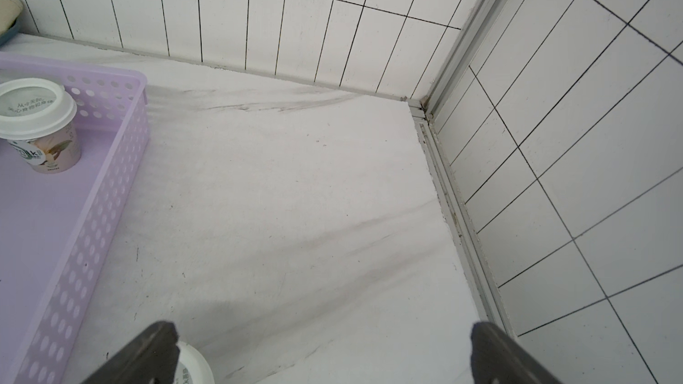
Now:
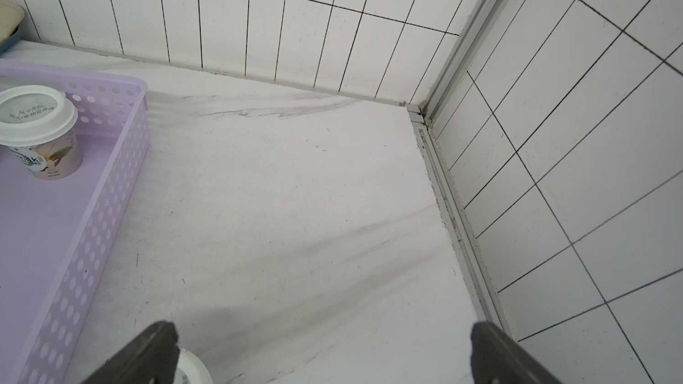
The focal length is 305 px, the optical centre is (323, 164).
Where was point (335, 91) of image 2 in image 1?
[336, 86]
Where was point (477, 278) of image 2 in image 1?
[478, 273]
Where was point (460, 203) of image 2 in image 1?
[461, 198]
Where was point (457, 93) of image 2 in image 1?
[458, 88]
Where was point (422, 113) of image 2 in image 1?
[423, 108]
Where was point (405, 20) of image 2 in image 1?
[407, 14]
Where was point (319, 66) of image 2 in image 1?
[320, 60]
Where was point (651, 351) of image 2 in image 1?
[652, 346]
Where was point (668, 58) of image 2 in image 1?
[673, 51]
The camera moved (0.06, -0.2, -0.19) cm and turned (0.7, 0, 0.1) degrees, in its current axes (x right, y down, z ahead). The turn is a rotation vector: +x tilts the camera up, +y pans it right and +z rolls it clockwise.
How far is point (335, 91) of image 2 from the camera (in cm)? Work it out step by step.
Match in image 1: (336, 86)
Lens distortion: small
With the camera's turn undone = (336, 86) rotated by (-0.7, 0, -0.1) degrees = (336, 90)
Parallax in x = 336 - 335 = 1 px, too small to triangulate
Depth by eye ≈ 61.6 cm
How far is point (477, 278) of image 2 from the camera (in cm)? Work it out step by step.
Match in image 1: (478, 273)
Lens distortion: small, but non-square pixels can throw off triangulation
Depth by eye ≈ 42.1 cm
